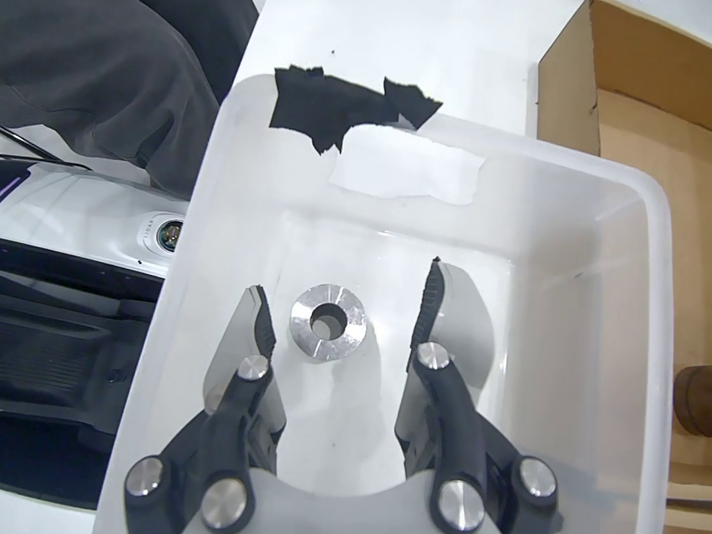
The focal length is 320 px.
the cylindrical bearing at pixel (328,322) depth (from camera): 164 mm
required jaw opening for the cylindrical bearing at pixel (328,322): 37 mm
